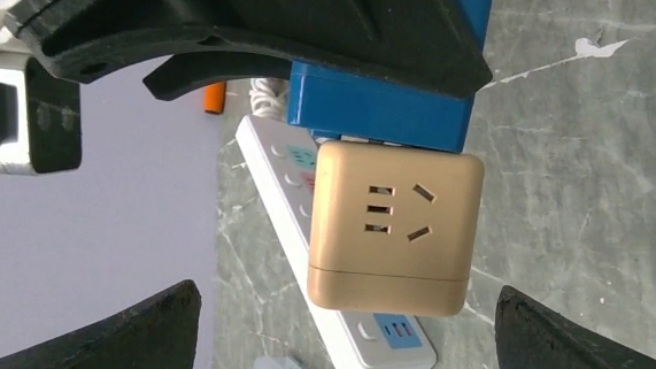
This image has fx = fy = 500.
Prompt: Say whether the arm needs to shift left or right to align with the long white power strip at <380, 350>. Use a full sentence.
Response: With respect to the fingers, the long white power strip at <380, 350> is located on the right.

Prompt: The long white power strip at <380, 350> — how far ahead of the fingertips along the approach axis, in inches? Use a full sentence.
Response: The axial distance from the jaws to the long white power strip at <380, 350> is 3.2 in.

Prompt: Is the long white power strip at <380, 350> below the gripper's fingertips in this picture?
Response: Yes.

